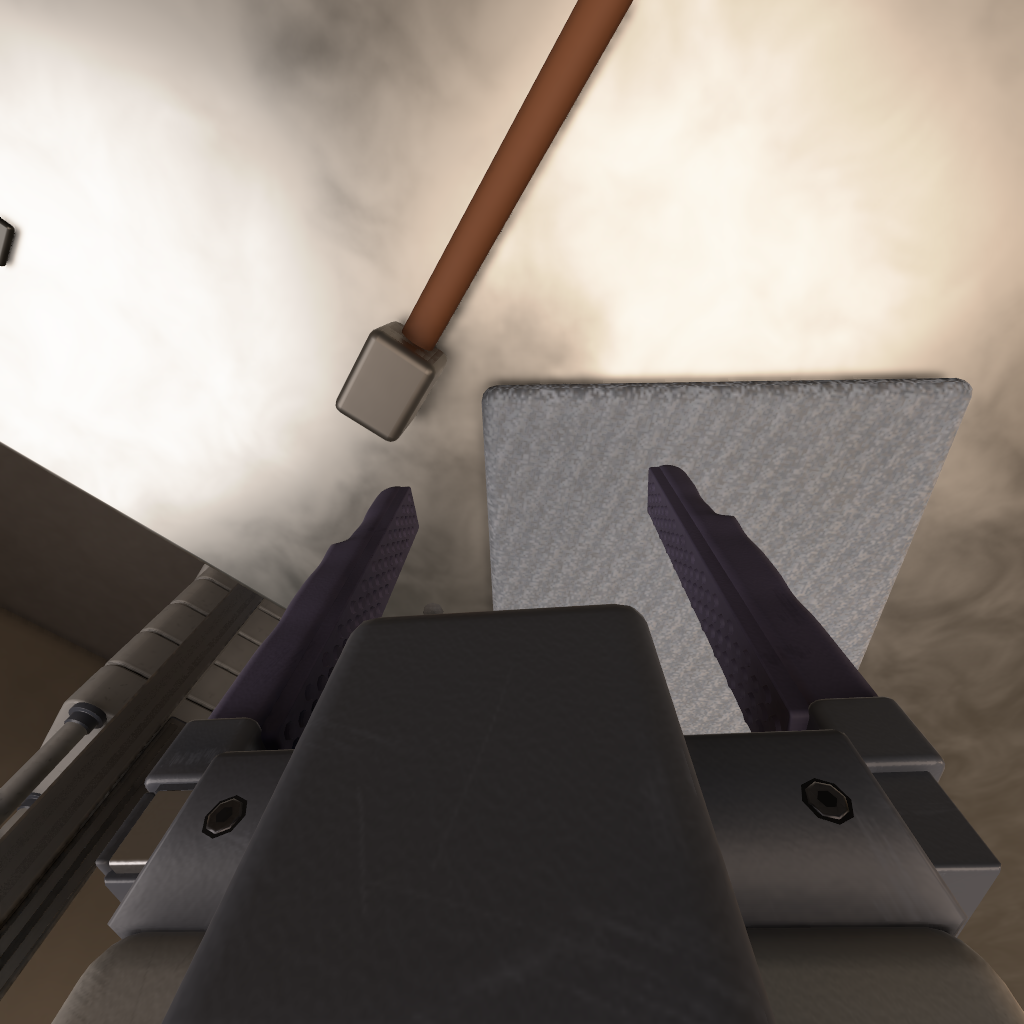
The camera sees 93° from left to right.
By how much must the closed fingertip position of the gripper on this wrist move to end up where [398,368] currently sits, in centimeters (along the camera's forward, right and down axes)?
(6.3, -6.1, -6.4)

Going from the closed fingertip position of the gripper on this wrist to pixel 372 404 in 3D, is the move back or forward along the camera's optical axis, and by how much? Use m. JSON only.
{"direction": "forward", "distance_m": 0.072}

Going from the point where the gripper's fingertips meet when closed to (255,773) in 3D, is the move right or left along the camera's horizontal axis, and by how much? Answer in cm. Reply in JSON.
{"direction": "left", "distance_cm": 3.8}

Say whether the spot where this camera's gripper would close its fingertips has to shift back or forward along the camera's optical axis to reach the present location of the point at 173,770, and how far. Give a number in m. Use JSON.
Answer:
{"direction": "back", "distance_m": 0.097}

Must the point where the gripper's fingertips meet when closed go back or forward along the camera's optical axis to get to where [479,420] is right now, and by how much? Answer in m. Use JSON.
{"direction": "forward", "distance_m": 0.117}

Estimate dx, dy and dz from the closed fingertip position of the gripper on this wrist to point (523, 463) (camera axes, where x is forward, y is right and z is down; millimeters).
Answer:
(109, 1, -23)

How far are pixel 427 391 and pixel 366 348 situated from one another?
0.120ft

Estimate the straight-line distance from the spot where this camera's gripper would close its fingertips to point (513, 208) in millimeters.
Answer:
144

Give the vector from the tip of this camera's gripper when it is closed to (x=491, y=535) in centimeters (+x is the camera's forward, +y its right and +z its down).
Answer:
(13.6, -1.9, 2.0)

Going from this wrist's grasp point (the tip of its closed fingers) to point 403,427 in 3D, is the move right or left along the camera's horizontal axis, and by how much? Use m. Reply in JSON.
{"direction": "left", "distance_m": 0.062}

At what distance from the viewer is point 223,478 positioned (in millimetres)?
311

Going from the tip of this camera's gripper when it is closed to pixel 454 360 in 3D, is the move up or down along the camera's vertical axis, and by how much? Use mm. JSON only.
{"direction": "up", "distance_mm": 80}

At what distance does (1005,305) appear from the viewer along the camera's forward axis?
9.62 inches

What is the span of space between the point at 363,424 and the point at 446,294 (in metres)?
0.076

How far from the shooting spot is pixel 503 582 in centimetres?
31.7

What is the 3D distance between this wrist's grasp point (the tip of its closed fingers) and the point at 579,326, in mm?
134

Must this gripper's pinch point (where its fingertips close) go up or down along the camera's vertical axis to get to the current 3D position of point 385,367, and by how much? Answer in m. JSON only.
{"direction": "up", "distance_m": 0.065}

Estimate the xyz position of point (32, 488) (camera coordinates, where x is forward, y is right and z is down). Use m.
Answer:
(1.273, -1.267, -0.062)

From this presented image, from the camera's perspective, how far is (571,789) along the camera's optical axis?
0.107ft
